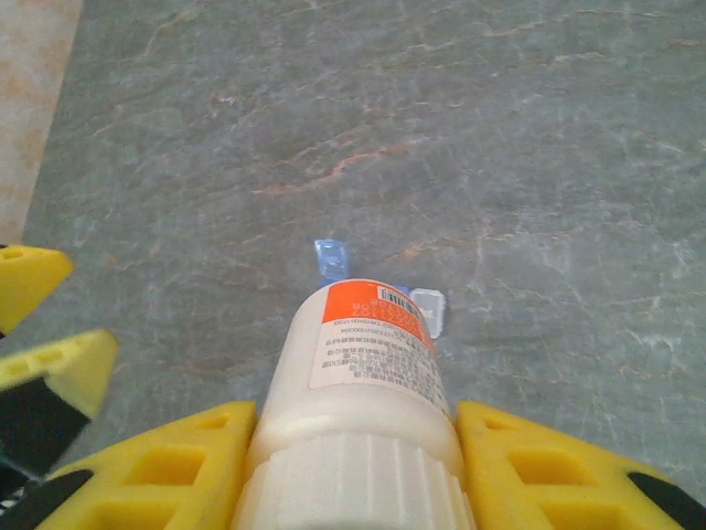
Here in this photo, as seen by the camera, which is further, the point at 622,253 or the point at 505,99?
the point at 505,99

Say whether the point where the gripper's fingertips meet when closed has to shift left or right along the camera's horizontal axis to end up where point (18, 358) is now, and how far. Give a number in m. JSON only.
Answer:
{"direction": "left", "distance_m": 0.154}

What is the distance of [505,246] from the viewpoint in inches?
14.49

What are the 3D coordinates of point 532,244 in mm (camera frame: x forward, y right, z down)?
(361, 147, -14)

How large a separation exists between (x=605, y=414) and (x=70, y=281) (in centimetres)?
60.6

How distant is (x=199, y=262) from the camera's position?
0.479 m

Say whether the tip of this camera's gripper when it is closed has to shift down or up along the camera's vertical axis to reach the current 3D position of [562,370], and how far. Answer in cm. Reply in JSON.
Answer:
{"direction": "down", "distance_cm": 5.2}

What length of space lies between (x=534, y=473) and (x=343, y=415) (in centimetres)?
3.1

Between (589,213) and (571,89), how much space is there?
108 millimetres

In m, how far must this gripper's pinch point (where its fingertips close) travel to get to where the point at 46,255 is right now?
0.266

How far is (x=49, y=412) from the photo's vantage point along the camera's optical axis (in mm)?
191

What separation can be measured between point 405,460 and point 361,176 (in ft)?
1.221

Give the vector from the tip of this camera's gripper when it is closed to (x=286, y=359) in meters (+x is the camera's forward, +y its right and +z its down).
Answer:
(0.004, -0.017, -0.013)

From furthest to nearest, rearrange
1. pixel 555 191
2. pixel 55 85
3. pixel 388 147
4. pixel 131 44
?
1. pixel 55 85
2. pixel 131 44
3. pixel 388 147
4. pixel 555 191

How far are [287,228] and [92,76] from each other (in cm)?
38.1

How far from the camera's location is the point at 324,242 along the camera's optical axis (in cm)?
37.7

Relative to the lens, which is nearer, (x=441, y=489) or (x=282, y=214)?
(x=441, y=489)

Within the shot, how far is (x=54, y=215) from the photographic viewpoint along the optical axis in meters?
0.571

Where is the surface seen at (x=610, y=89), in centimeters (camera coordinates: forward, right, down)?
(35.3, 20.9, -14.2)

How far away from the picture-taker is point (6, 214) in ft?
2.065

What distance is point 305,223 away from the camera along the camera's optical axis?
0.438 m

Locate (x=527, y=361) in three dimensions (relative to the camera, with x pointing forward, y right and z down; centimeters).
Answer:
(35.2, 14.0, 8.2)

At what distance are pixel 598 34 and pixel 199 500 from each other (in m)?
0.439

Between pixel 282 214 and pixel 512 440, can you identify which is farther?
pixel 282 214

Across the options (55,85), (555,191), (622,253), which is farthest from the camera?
(55,85)

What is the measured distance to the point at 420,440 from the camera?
0.073 meters

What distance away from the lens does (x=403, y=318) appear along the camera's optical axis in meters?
0.109
